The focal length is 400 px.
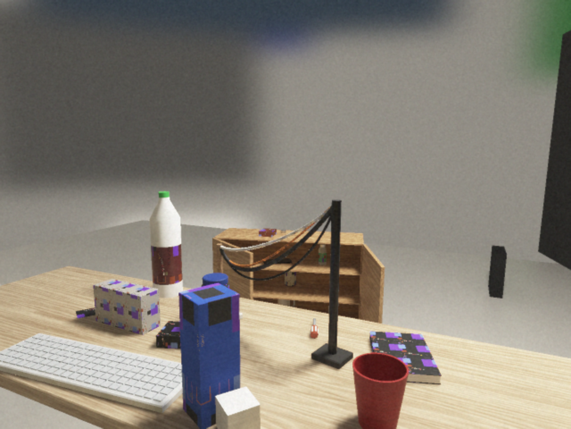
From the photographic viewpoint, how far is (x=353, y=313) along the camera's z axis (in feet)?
7.401

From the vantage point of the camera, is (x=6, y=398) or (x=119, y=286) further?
(x=6, y=398)

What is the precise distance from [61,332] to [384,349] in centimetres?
75.8

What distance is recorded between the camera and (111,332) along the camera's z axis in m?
0.967

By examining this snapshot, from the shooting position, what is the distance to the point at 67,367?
779 mm

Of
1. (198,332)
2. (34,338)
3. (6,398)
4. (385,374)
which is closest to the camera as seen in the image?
(198,332)

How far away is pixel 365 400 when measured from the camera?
24.34 inches

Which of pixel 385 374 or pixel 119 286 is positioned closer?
pixel 385 374

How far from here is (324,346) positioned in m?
0.874

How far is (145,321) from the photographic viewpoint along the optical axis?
0.956 m

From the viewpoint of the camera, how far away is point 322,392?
733 mm

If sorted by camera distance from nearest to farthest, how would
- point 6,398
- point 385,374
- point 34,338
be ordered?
point 385,374
point 34,338
point 6,398

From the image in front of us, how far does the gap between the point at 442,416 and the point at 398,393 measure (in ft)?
0.424

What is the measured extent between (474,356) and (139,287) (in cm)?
79.3

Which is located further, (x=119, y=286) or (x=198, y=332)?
(x=119, y=286)

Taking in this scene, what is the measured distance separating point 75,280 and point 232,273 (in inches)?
28.93

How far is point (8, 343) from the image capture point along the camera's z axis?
90.7 cm

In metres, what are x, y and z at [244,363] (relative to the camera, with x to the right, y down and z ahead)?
(-0.086, 0.309, 0.831)

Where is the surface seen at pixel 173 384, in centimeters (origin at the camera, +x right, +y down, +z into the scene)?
(-20.3, 30.8, 72.5)

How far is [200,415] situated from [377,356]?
304mm

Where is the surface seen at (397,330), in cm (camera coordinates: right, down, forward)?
(27.7, 28.5, 98.7)

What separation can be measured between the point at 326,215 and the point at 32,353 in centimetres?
67.3

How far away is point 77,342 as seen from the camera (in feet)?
2.881
